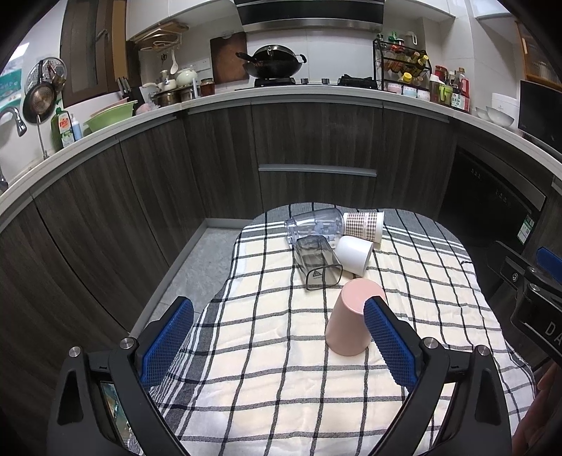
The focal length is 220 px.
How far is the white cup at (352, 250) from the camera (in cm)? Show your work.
Actual span ≈ 6.5 cm
Endpoints: (346, 270), (357, 237)
Apparent span = √((357 − 346)² + (270 − 237)²) = 35 px
Depth = focal length × actual span ÷ apparent span = 220 × 6.5 ÷ 35 = 40.9 cm
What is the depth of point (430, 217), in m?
1.02
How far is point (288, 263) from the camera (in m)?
0.44
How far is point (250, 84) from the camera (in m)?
1.24
